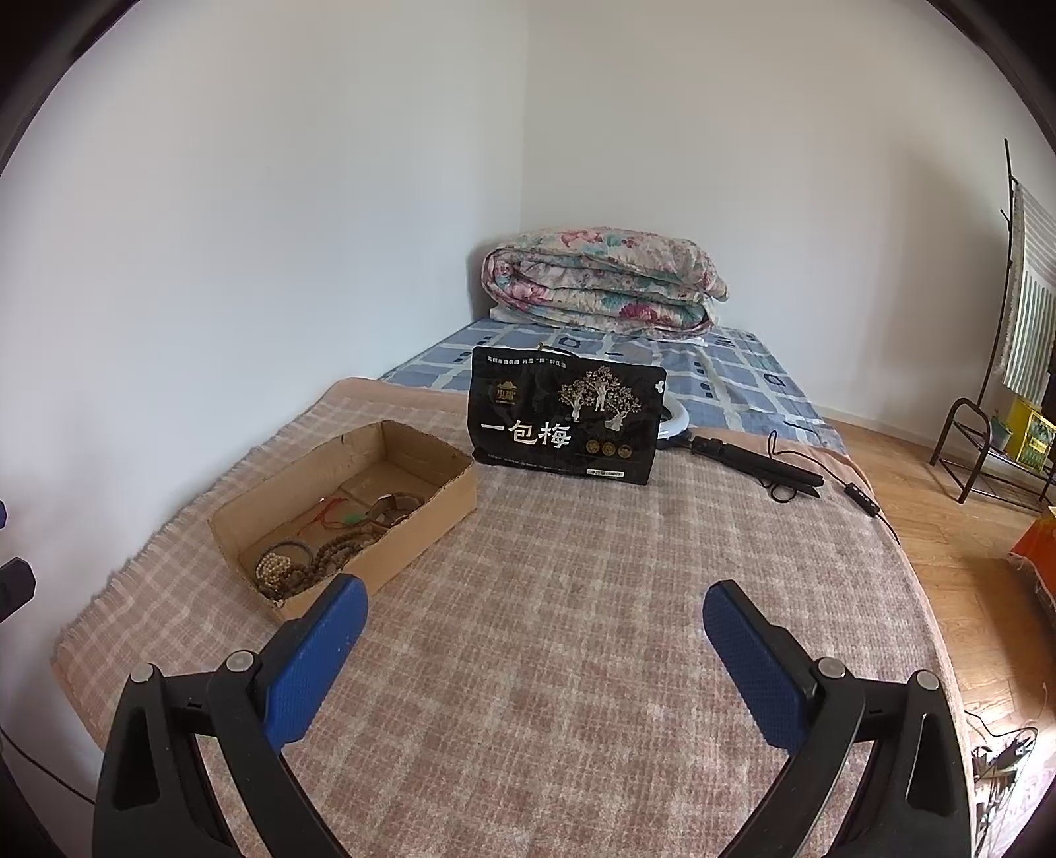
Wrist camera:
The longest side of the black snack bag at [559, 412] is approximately 9.2 in.
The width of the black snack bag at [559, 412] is 5.8 in.
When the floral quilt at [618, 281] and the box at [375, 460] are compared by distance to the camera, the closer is the box.
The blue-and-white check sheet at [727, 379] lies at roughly 35.8 in from the camera.
